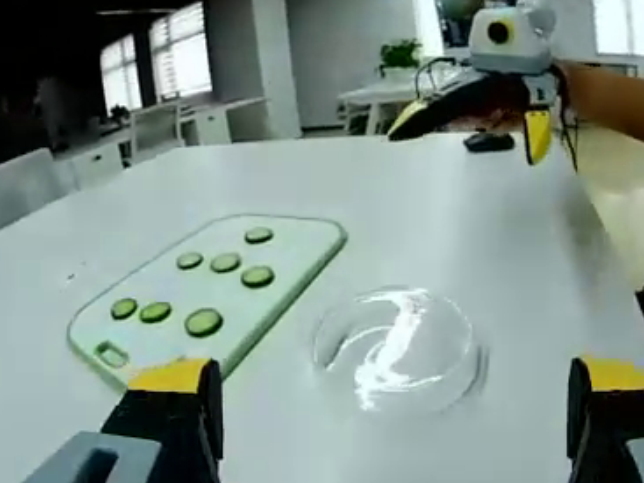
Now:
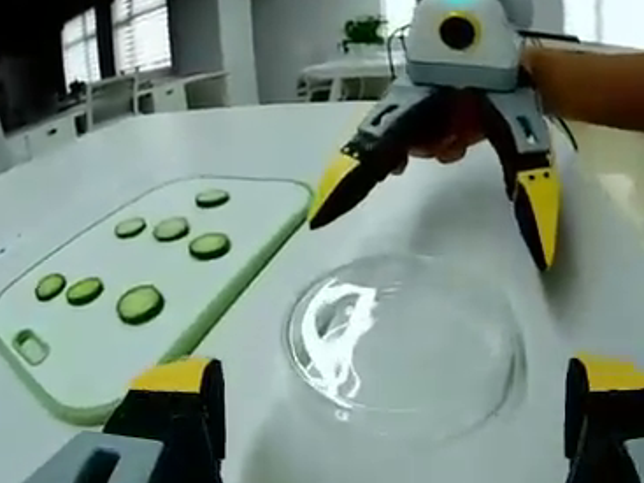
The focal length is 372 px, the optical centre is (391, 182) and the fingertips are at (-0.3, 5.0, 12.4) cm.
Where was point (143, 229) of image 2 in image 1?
[200, 262]
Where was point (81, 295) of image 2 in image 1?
[152, 316]
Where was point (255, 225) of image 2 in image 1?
[295, 259]
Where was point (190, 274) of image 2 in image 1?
[242, 300]
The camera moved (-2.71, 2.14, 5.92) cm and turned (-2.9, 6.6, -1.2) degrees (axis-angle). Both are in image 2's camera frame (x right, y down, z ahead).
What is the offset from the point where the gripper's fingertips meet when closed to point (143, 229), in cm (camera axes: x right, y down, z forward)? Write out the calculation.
In image 1: (200, 262)
Lens distortion: too large to triangulate
Depth ≈ 26.0 cm
Right of the camera ≈ -20.9 cm
Down from the camera ≈ 4.0 cm
From the fingertips = (right, down, depth) - fingertips = (-20.9, 4.0, 26.0) - (-0.3, 5.0, 12.4) = (-20.6, -1.0, 13.6) cm
Between the fingers? no
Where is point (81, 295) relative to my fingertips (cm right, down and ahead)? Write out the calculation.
In image 1: (152, 316)
Lens distortion: too large to triangulate
Depth ≈ 16.9 cm
Right of the camera ≈ -20.1 cm
Down from the camera ≈ 7.4 cm
From the fingertips = (right, down, depth) - fingertips = (-20.1, 7.4, 16.9) - (-0.3, 5.0, 12.4) = (-19.8, 2.4, 4.5) cm
Between the fingers? no
